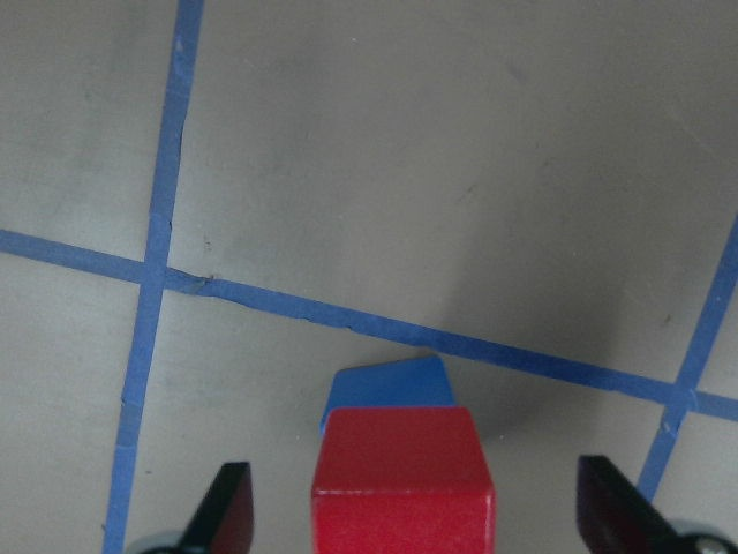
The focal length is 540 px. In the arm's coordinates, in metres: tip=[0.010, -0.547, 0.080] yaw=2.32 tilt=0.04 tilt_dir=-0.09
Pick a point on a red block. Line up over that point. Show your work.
Red block: at (404, 484)
Where the gripper would land: (410, 470)
Offset right in the image ≈ -0.002 m
Offset up in the image ≈ 0.006 m (as if seen from straight overhead; perspective puts the point's pixel below the landing spot)
Image right, in the arm's axes = (cos(yaw), sin(yaw)) = (cos(2.32), sin(2.32)) = (-0.681, 0.732)
Image up, in the arm's axes = (-sin(yaw), cos(yaw)) = (-0.732, -0.681)
Move = offset right × image right + offset up × image up = -0.002 × (-0.681, 0.732) + 0.006 × (-0.732, -0.681) = (-0.003, -0.006) m
New position = tip + move = (0.010, -0.547) + (-0.003, -0.006) = (0.007, -0.553) m
Distance to move = √((-0.003)² + (-0.006)²) = 0.007 m
Lined up already (within 0.02 m)? 0.007 < 0.02, so yes
